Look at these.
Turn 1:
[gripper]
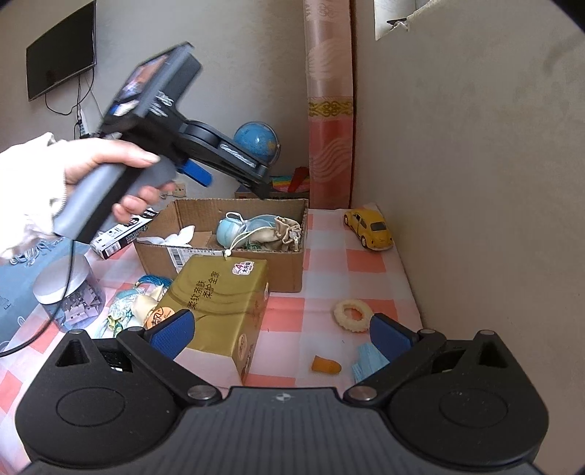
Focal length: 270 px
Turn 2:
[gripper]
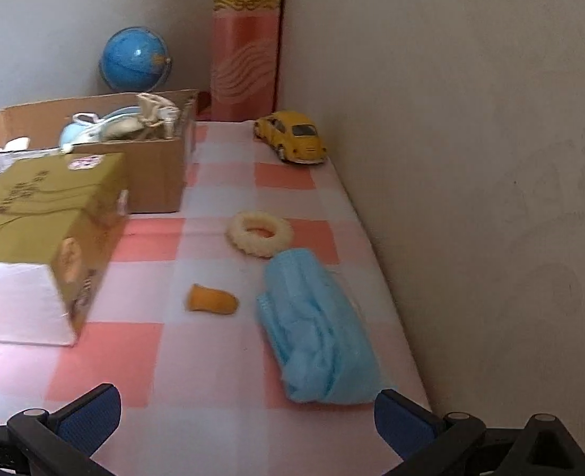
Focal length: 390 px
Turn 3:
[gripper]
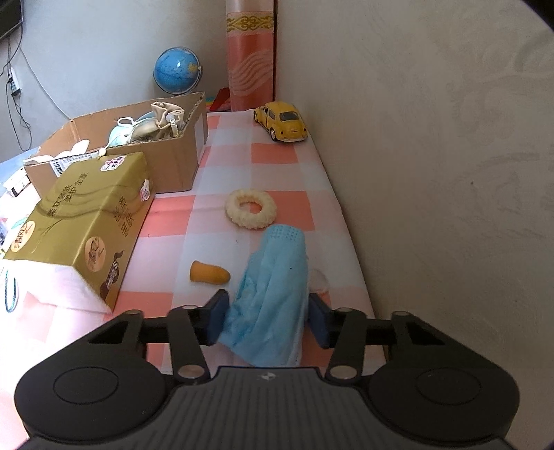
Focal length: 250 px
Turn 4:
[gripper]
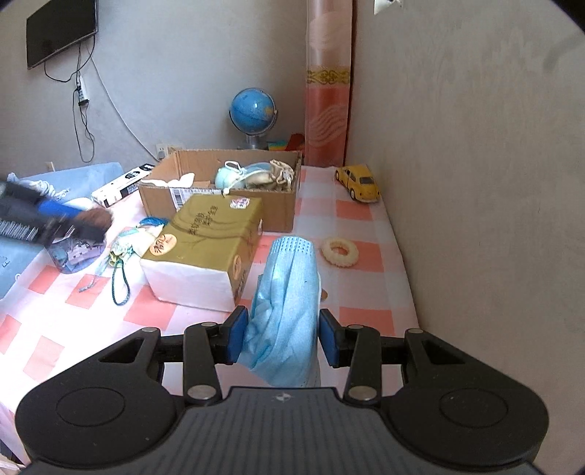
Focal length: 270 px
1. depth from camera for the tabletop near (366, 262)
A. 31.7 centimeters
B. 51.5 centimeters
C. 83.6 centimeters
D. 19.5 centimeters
A. 31.7 centimeters
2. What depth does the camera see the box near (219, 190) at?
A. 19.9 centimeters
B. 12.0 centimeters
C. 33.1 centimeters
C. 33.1 centimeters
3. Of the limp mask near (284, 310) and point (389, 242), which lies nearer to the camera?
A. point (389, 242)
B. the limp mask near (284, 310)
B. the limp mask near (284, 310)
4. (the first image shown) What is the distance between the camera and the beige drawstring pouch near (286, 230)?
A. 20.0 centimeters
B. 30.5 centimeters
B. 30.5 centimeters
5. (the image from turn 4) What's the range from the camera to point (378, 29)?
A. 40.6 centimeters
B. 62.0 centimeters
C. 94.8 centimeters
A. 40.6 centimeters
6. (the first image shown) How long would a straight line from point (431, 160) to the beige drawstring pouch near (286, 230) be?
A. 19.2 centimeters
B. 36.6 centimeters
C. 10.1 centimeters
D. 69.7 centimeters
A. 19.2 centimeters
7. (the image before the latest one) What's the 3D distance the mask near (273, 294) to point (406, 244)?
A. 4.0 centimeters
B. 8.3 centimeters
B. 8.3 centimeters
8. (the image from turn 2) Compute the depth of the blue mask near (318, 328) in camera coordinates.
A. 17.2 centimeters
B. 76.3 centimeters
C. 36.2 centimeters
A. 17.2 centimeters
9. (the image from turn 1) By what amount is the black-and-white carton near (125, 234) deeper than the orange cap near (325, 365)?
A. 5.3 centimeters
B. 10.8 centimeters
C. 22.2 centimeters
C. 22.2 centimeters
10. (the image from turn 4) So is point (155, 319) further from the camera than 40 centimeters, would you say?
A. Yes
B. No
B. No
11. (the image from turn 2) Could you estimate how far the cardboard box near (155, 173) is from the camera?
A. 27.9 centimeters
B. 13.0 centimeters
A. 27.9 centimeters
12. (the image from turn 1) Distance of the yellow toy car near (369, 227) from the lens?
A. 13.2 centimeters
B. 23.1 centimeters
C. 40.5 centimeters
C. 40.5 centimeters
